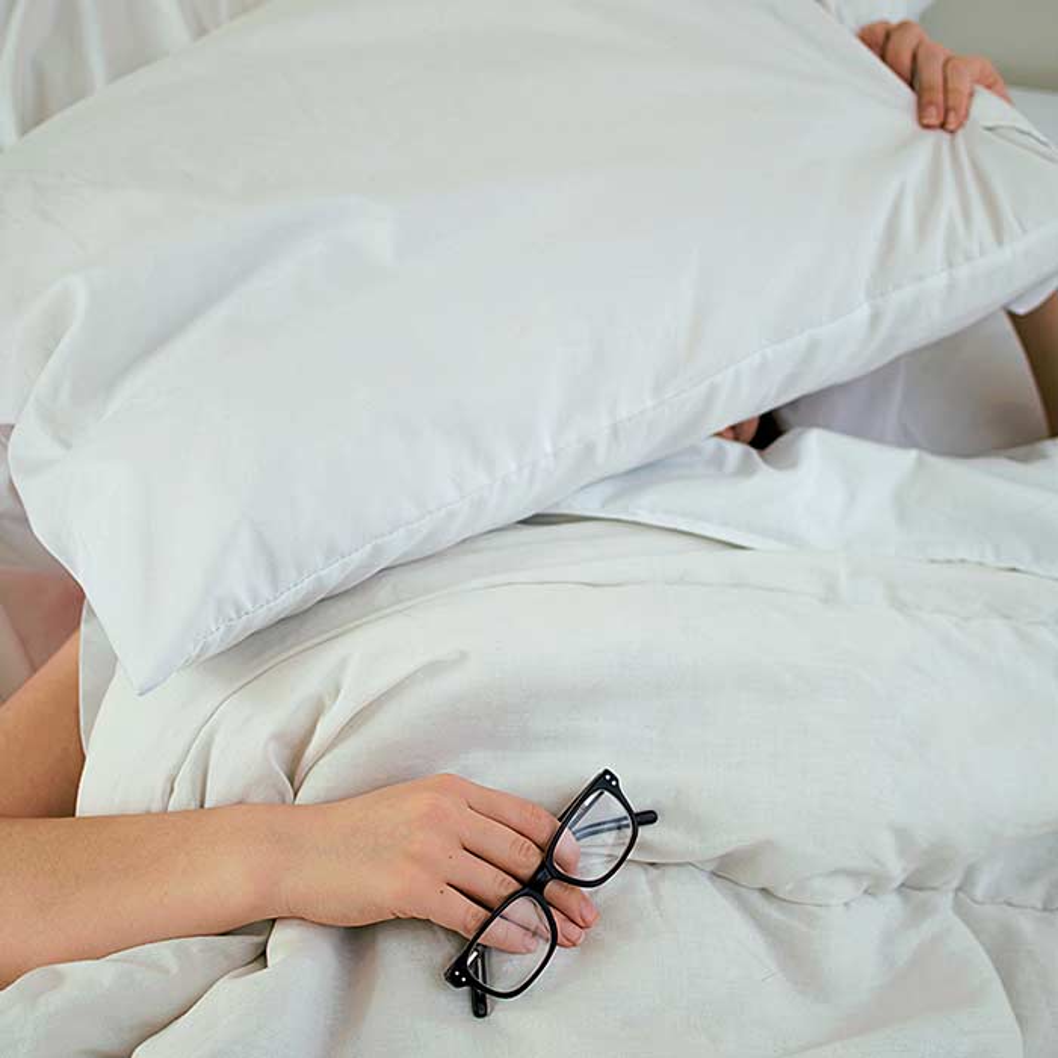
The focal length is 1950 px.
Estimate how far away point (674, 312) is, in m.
1.095
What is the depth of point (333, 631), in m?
1.066
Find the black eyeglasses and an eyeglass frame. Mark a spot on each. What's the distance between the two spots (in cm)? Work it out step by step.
Black eyeglasses: at (529, 904), depth ≈ 101.3 cm
Eyeglass frame: at (538, 898), depth ≈ 100.7 cm
Difference across the image ≈ 0.6 cm
Depth difference = 101.3 - 100.7 = 0.6 cm
Distance = √(difference across the image² + depth difference²) = √(0.6² + 0.6²) = 0.8 cm
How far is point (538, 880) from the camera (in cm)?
100.6
